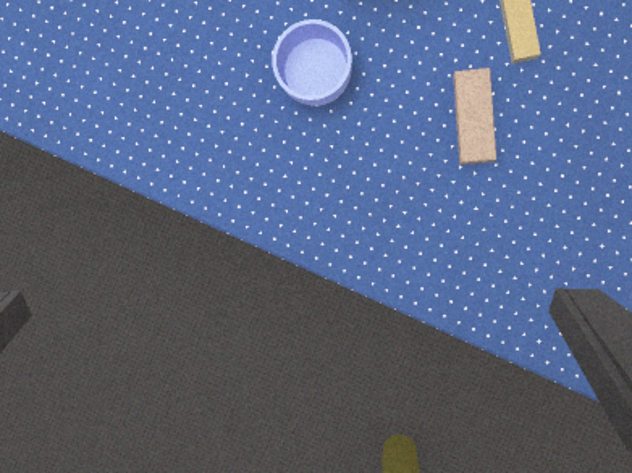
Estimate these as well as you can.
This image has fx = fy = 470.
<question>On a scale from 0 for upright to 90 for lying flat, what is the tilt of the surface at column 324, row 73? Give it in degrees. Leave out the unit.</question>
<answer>90</answer>
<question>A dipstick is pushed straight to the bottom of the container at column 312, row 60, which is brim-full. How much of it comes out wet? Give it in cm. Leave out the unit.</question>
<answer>2</answer>
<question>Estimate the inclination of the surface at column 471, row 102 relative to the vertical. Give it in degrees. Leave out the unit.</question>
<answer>90</answer>
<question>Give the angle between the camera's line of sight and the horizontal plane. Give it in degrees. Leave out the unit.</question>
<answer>81</answer>
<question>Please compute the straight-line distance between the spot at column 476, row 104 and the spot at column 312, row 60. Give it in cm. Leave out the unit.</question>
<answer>13</answer>
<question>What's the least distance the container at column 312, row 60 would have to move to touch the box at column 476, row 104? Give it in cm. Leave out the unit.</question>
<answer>7</answer>
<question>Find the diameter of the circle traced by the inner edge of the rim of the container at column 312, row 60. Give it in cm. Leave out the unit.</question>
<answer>5</answer>
